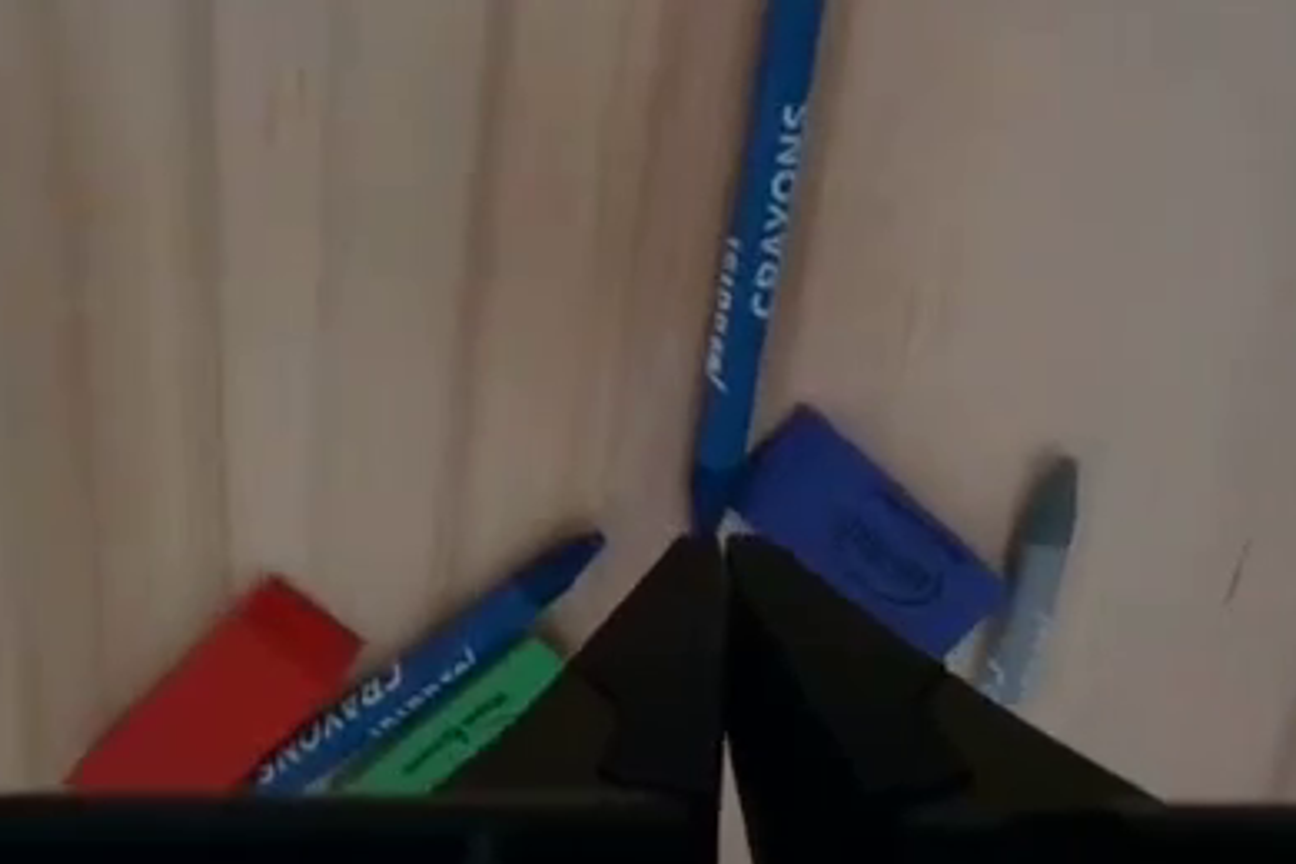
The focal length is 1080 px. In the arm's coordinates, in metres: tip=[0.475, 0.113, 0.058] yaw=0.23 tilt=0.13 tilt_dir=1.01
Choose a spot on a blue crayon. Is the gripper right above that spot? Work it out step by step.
Blue crayon: at (759, 197)
Where the gripper would land: (668, 421)
Error right in the image: about 0.012 m
Error up in the image: about 0.035 m
Image right, in the arm's axes = (cos(yaw), sin(yaw)) = (cos(0.23), sin(0.23)) = (0.974, 0.228)
Image up, in the arm's axes = (-sin(yaw), cos(yaw)) = (-0.228, 0.974)
Move = error right * image right + error up * image up = 0.012 * (0.974, 0.228) + 0.035 * (-0.228, 0.974) = (0.004, 0.037) m
New position = tip + move = (0.475, 0.113) + (0.004, 0.037) = (0.479, 0.150) m
Distance to move = sqrt(0.004^2 + 0.037^2) = 0.037 m
Lined up (within 0.02 m)? 0.037 >= 0.02, so no
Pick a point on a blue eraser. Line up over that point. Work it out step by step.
Blue eraser: at (865, 540)
Where the gripper would land: (668, 421)
Error right in the image: about 0.033 m
Error up in the image: about -0.021 m
Image right, in the arm's axes = (cos(yaw), sin(yaw)) = (cos(0.23), sin(0.23)) = (0.974, 0.228)
Image up, in the arm's axes = (-sin(yaw), cos(yaw)) = (-0.228, 0.974)
Move = error right * image right + error up * image up = 0.033 * (0.974, 0.228) + (-0.021) * (-0.228, 0.974) = (0.037, -0.013) m
New position = tip + move = (0.475, 0.113) + (0.037, -0.013) = (0.512, 0.100) m
Distance to move = sqrt(0.037^2 + (-0.013)^2) = 0.039 m
Lined up before moving (within 0.02 m)? 0.039 >= 0.02, so no
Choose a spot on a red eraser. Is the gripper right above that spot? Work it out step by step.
Red eraser: at (224, 699)
Where the gripper would land: (668, 421)
Error right in the image: about -0.073 m
Error up in the image: about -0.044 m
Image right, in the arm's axes = (cos(yaw), sin(yaw)) = (cos(0.23), sin(0.23)) = (0.974, 0.228)
Image up, in the arm's axes = (-sin(yaw), cos(yaw)) = (-0.228, 0.974)
Move = error right * image right + error up * image up = -0.073 * (0.974, 0.228) + (-0.044) * (-0.228, 0.974) = (-0.061, -0.059) m
New position = tip + move = (0.475, 0.113) + (-0.061, -0.059) = (0.414, 0.054) m
Distance to move = sqrt((-0.061)^2 + (-0.059)^2) = 0.085 m
Lined up (within 0.02 m)? 0.085 >= 0.02, so no
